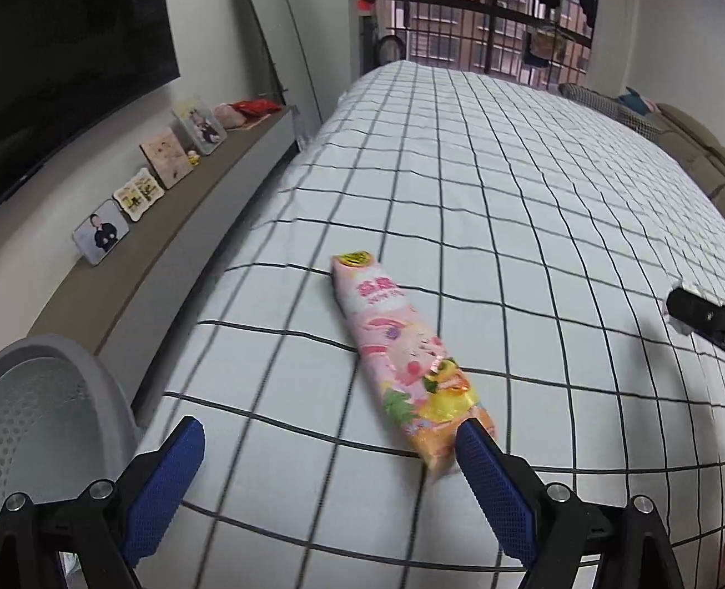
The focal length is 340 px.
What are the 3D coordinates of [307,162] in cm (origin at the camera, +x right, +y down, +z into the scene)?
(-5.0, -12.6, 30.4)

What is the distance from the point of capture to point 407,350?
0.478ft

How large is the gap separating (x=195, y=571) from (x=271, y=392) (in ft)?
0.29

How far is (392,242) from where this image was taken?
0.731 feet

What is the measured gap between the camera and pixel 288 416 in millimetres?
139

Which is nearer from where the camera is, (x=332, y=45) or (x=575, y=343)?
(x=575, y=343)

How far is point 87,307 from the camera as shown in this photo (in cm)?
62.3

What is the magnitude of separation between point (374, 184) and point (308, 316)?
0.15 m

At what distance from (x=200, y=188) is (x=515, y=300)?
104.1 cm

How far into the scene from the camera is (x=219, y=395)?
0.14 m

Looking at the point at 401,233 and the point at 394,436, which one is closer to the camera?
the point at 394,436

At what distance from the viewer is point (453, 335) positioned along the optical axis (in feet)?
0.57

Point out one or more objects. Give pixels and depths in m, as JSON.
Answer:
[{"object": "grid-patterned bedsheet", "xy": [525, 190], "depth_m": 0.289}, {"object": "low grey shelf", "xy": [175, 240], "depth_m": 0.819}]

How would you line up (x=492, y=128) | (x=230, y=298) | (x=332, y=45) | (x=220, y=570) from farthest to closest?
(x=332, y=45) → (x=492, y=128) → (x=230, y=298) → (x=220, y=570)

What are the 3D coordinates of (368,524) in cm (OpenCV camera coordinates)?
(0.4, 8.8, 11.0)

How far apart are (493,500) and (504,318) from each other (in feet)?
0.40

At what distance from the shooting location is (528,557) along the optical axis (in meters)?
0.05

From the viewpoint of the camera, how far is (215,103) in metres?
1.30
